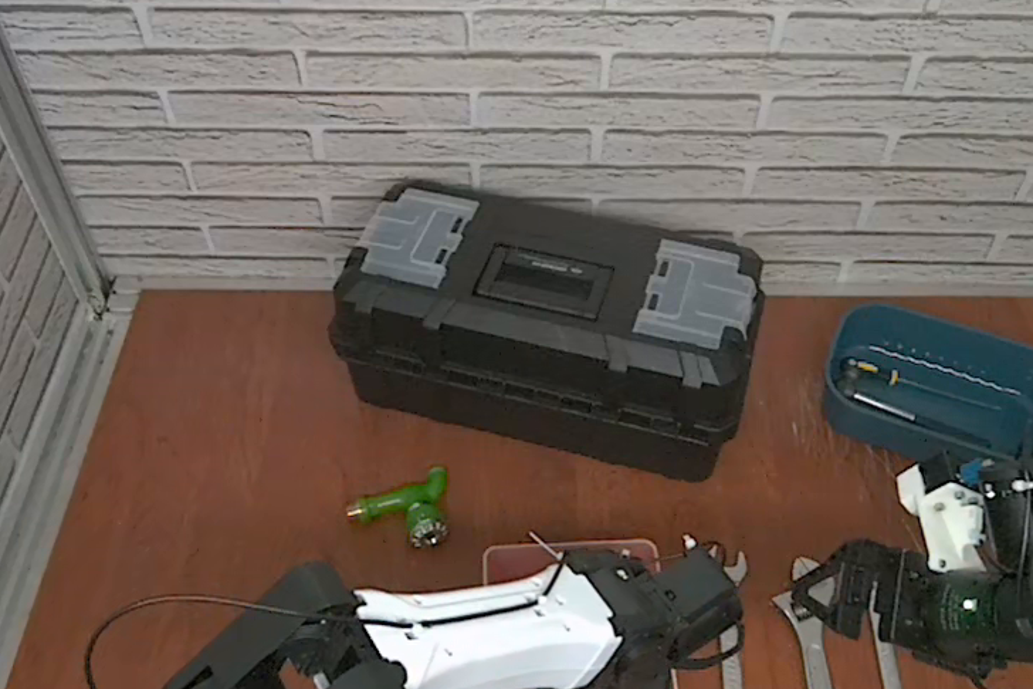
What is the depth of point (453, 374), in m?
1.00
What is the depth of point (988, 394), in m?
1.13
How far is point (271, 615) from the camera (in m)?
0.51
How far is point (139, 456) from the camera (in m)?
1.08
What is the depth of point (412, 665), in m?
0.51
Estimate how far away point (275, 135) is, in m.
1.11
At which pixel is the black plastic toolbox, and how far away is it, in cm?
(460, 311), 97.2 cm
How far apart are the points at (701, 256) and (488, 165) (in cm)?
27.7
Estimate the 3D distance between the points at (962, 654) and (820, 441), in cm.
43.5
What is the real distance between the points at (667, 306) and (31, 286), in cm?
70.3
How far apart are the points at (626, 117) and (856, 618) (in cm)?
60.3
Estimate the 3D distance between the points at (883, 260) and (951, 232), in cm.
8.2
